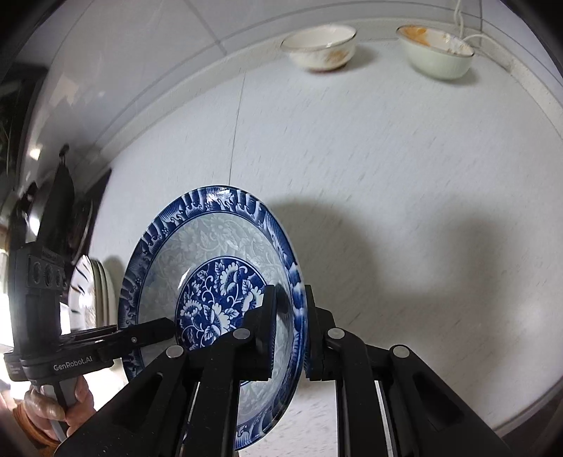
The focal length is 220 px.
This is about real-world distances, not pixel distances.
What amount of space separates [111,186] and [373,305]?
0.584 metres

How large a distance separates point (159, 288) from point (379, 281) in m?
0.162

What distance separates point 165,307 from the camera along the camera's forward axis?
13.2 centimetres

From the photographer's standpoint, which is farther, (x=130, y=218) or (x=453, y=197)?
(x=130, y=218)

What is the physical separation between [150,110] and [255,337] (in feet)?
1.832

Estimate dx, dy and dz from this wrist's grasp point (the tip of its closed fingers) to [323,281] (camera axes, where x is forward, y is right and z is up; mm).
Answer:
(39, 32, 2)

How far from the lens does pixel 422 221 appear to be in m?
0.153

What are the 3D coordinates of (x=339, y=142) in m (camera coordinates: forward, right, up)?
(0.205, 0.060, 0.098)

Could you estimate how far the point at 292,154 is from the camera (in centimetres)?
22.1

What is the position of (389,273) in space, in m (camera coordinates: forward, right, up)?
(0.151, 0.082, -0.028)

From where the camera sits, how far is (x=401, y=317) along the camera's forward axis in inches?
5.30

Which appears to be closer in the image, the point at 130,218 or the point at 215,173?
the point at 215,173

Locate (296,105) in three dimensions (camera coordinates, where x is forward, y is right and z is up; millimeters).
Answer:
(246, 20, 171)

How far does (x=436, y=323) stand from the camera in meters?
0.121

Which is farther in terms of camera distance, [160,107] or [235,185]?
[160,107]

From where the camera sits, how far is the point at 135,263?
132 mm

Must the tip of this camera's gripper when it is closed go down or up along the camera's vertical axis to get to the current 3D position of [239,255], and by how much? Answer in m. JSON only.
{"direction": "up", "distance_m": 0.026}

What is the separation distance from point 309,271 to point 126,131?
0.593 meters

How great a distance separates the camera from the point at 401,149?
17.9 cm

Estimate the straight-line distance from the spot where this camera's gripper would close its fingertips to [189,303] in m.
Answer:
0.062

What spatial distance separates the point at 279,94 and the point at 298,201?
18.8cm

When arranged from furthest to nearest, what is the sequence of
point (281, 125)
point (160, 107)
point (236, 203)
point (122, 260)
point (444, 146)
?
point (160, 107) > point (122, 260) > point (281, 125) > point (444, 146) > point (236, 203)

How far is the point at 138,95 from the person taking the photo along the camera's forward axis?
0.344 metres

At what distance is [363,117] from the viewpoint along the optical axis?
0.206 meters

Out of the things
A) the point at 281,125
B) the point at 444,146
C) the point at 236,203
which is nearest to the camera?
the point at 236,203

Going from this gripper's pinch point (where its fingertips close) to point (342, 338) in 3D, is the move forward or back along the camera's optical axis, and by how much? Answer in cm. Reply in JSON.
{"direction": "back", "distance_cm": 6.0}

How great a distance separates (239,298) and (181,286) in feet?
0.155
